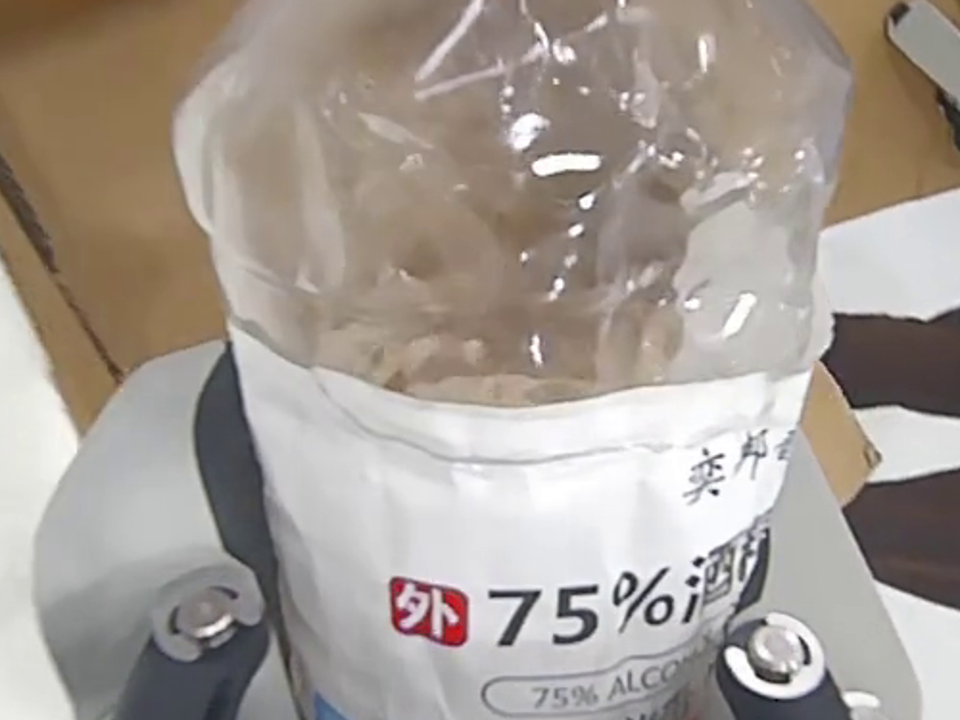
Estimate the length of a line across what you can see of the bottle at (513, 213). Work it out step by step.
Actual span ≈ 5.7 cm
Opposite edges: (194, 213), (824, 213)
Span in pixels = 824 - 194 = 630 px
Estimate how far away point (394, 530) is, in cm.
8.4
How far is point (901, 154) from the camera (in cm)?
44.7
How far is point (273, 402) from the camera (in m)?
0.087
